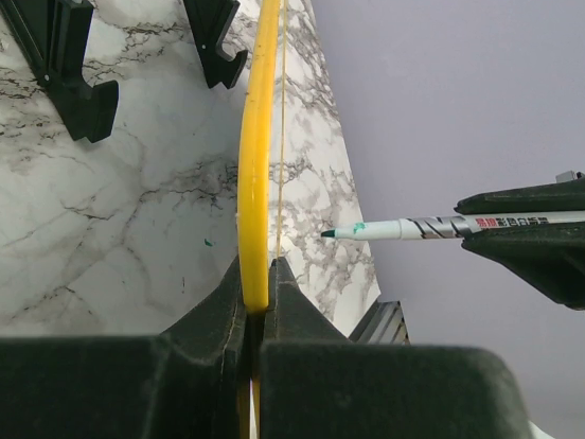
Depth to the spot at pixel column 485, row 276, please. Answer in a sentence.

The camera is separated from the spot at pixel column 485, row 276 by 62.5 centimetres.

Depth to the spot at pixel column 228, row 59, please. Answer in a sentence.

The camera is separated from the spot at pixel column 228, row 59 by 31.0 centimetres.

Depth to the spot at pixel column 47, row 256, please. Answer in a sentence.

The camera is separated from the spot at pixel column 47, row 256 by 18.3 centimetres.

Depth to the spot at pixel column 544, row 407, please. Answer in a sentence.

The camera is separated from the spot at pixel column 544, row 407 by 63.0 centimetres.

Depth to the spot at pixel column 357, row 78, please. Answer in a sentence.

The camera is separated from the spot at pixel column 357, row 78 by 64.1 centimetres.

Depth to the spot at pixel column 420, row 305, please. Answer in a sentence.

The camera is separated from the spot at pixel column 420, row 305 by 67.2 centimetres.

